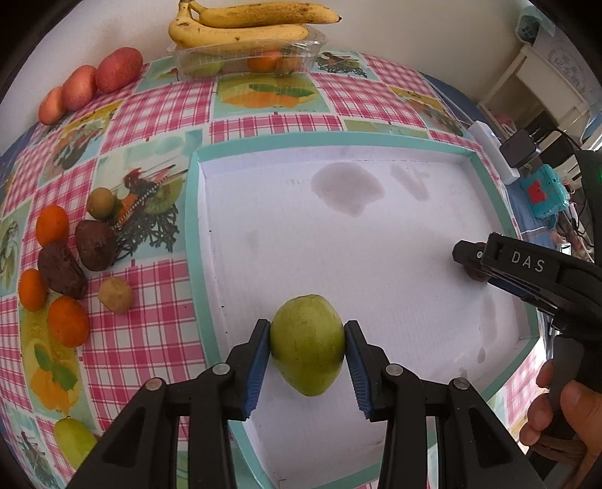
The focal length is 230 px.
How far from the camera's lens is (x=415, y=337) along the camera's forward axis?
147 millimetres

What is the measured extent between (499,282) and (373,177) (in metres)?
0.152

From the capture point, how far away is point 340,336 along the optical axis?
0.343 ft

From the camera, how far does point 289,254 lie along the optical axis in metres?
0.148

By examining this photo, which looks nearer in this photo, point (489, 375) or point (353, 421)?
point (353, 421)

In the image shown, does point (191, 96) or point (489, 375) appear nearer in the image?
point (489, 375)

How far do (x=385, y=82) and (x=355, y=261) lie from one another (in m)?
0.313

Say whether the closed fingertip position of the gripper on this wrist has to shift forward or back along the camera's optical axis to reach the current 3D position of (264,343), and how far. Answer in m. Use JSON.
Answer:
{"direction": "back", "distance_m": 0.032}

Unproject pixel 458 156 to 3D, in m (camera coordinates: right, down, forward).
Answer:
(0.177, -0.125, 0.201)

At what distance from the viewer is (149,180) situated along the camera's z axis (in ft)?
0.485

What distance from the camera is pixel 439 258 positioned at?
0.170 m

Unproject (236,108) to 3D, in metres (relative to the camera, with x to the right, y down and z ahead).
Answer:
(-0.065, -0.149, 0.177)

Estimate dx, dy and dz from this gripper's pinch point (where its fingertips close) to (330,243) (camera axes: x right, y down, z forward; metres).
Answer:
(0.018, -0.049, 0.025)

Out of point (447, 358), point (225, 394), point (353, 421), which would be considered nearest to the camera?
point (225, 394)

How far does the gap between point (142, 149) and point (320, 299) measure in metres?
0.200

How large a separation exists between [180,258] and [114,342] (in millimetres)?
79

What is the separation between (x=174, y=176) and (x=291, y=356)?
0.158 meters

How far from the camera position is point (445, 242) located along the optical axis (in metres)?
0.177

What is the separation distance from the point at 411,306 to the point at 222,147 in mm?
173

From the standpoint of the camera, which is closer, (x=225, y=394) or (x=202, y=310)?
(x=225, y=394)

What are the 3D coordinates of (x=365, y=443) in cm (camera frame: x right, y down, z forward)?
(4.2, 12.3, 12.1)

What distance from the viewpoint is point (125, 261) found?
129 mm

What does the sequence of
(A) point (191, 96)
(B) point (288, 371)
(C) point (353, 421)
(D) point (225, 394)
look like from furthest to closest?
(A) point (191, 96), (C) point (353, 421), (B) point (288, 371), (D) point (225, 394)

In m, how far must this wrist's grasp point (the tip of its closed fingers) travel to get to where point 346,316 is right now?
0.030

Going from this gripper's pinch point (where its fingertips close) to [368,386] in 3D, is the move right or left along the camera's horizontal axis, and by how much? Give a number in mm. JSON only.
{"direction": "right", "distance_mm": 22}

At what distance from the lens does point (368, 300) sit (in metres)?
0.149

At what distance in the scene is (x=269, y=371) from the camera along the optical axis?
0.413ft
